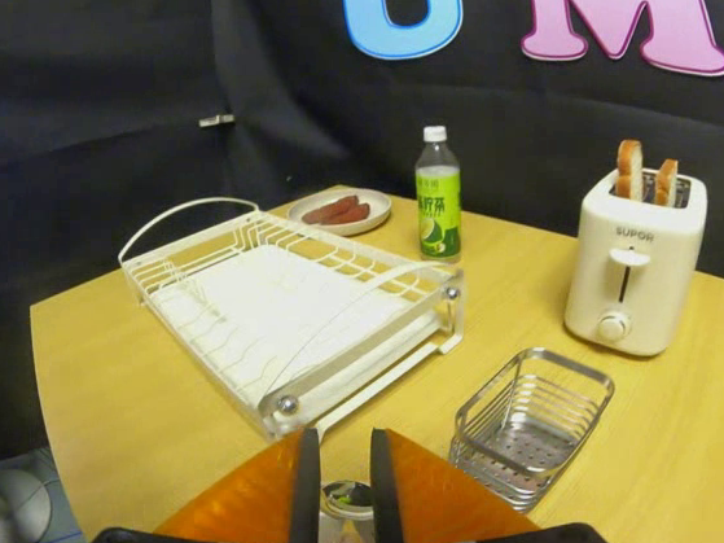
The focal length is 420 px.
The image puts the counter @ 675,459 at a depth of 24.1 centimetres.
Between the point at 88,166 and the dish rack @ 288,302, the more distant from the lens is the point at 88,166.
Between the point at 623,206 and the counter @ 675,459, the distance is 25.9 centimetres.
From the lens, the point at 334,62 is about 85.6 centimetres away.
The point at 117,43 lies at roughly 79.8 centimetres from the camera.
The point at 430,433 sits 32.8 centimetres from the camera.
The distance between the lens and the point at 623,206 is 32.9 centimetres.
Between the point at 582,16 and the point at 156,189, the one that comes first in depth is the point at 582,16.
